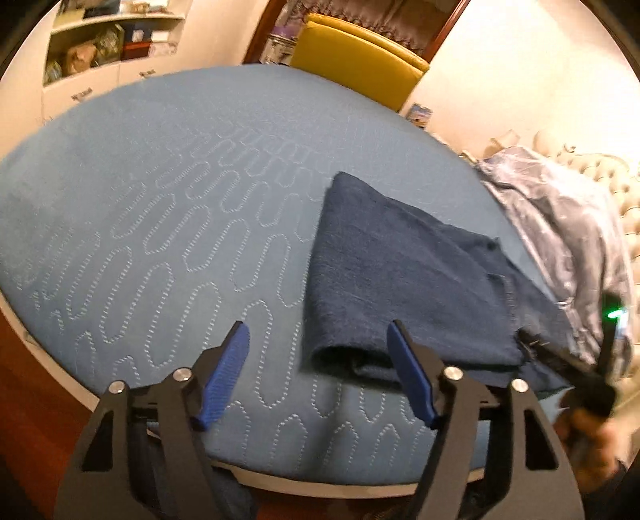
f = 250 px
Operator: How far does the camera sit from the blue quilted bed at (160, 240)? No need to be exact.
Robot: 0.15m.
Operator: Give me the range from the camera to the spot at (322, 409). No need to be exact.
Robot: 0.13m.
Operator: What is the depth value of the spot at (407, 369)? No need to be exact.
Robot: 0.08m.
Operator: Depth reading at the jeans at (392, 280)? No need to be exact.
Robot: 0.20m.
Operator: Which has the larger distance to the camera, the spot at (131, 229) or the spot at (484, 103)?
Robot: The spot at (484, 103).
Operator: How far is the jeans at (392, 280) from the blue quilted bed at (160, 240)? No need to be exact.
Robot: 0.19m.
